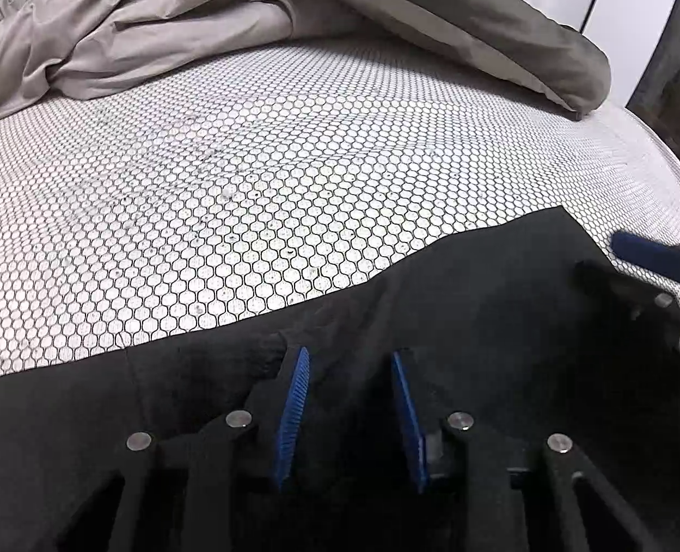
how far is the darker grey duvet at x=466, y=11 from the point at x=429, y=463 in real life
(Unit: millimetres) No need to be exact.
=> ~476 mm
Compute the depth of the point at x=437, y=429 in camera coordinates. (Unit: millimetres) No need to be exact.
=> ~77 mm
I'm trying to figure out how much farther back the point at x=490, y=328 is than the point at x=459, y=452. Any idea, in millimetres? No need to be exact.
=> ~95 mm
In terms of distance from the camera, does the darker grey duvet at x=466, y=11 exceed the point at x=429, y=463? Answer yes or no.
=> yes
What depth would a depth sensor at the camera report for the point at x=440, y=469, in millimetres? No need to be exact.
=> ~66 mm
